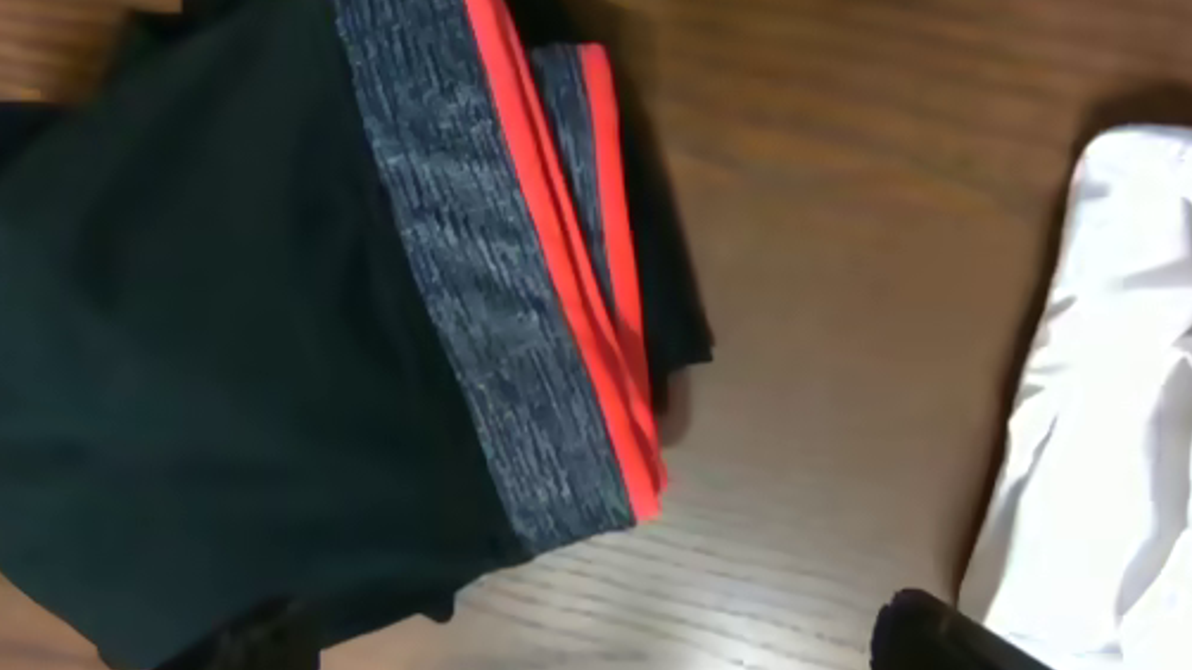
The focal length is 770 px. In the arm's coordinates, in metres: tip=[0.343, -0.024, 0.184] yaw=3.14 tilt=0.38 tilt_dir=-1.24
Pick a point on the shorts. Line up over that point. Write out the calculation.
Shorts: at (188, 338)
Spot straight below the gripper: (654, 424)
Gap right in the image: about -0.123 m
Gap up in the image: about 0.028 m
Image right, in the arm's axes = (cos(yaw), sin(yaw)) = (cos(3.14), sin(3.14)) = (-1.000, 0.002)
Image up, in the arm's axes = (-sin(yaw), cos(yaw)) = (-0.002, -1.000)
Move = gap right * image right + gap up * image up = -0.123 * (-1.000, 0.002) + 0.028 * (-0.002, -1.000) = (0.123, -0.028) m
Target = tip + move = (0.343, -0.024) + (0.123, -0.028) = (0.466, -0.052) m
Length of the move = sqrt(0.123^2 + (-0.028)^2) = 0.126 m
Lined up to begin with (within 0.02 m)? 0.126 >= 0.02, so no
